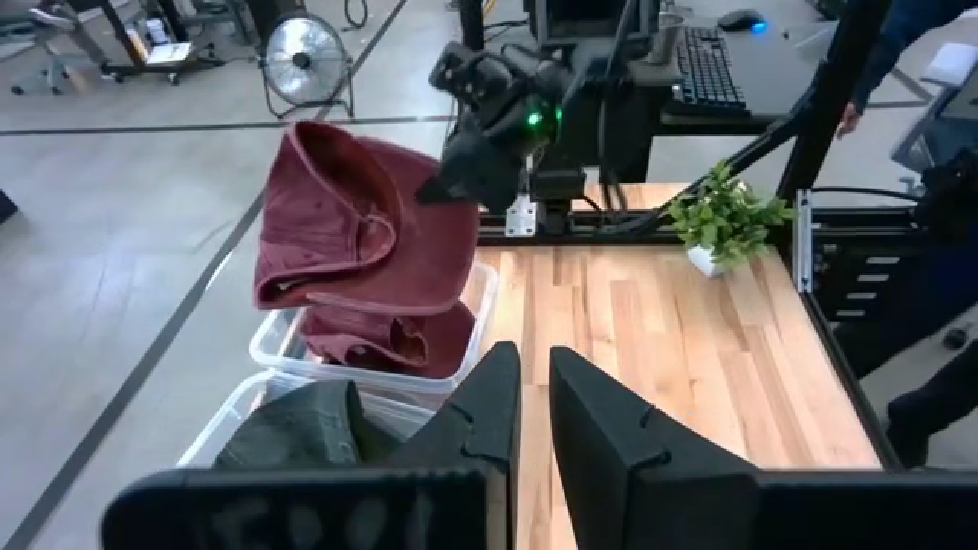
Operator: 10 inches wide hole, the hat at pixel (364, 251) pass or not
Robot: Yes.
Operator: From where this photo was taken, how far away is the hat at pixel (364, 251)?
Robot: 18.1 inches.
